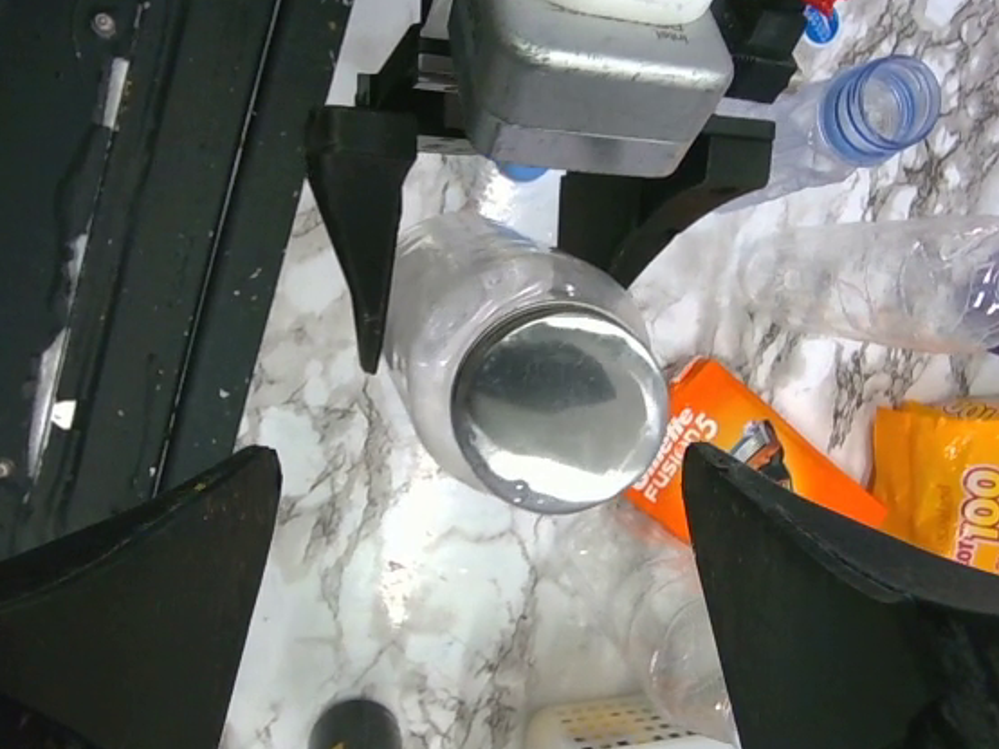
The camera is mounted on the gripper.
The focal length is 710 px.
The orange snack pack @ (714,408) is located 32.1 centimetres from the end effector's fingertips.
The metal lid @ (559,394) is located 3.2 centimetres from the end effector's fingertips.
